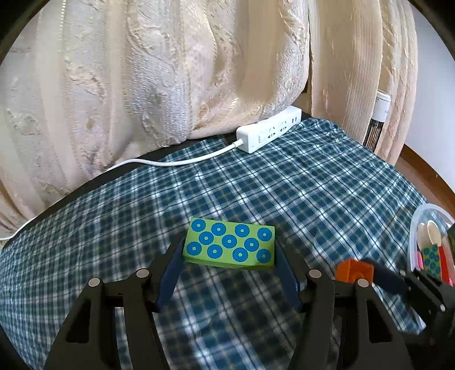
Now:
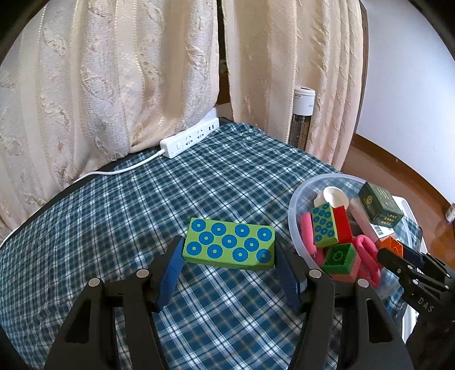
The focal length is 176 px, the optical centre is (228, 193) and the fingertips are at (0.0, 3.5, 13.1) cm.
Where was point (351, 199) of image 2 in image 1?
[444, 237]
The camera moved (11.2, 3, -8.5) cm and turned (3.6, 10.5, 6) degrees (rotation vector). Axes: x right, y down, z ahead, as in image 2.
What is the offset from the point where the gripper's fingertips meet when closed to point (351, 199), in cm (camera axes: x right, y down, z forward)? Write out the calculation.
Same point in image 1: (444, 237)
Lens distortion: too large to triangulate
Estimated depth ≈ 23.3 cm
Right of the camera ≈ 20.0 cm
Down from the camera ≈ 1.1 cm
Offset = (right, down, depth) - fingertips = (20.0, 1.1, 23.3) - (0.0, 3.5, 13.1) = (20.0, -2.4, 10.2) cm
Is that point where the fingertips would close? no
